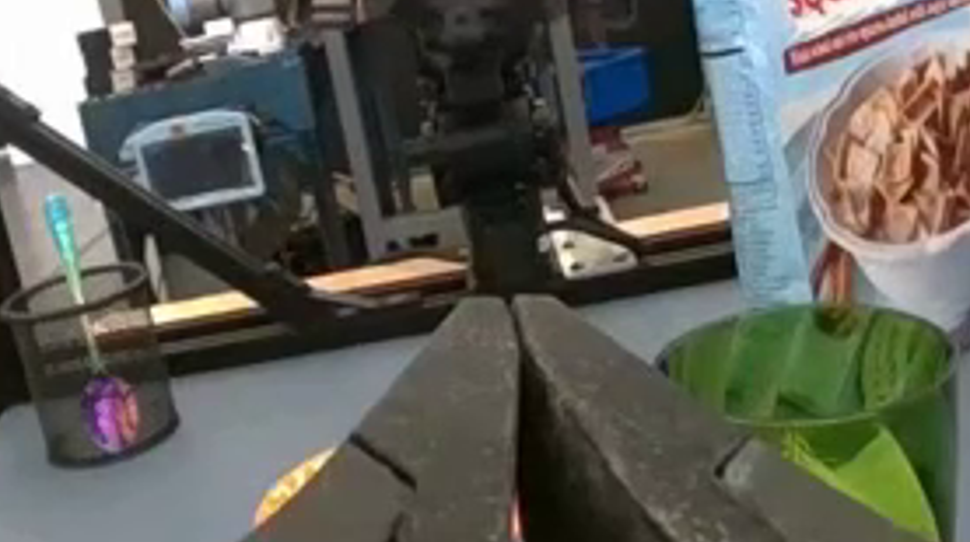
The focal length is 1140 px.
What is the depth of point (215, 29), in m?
2.977
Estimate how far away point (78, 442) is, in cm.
66.8
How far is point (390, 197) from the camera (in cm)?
306.2
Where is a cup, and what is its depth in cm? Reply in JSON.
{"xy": [96, 368], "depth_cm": 66.6}
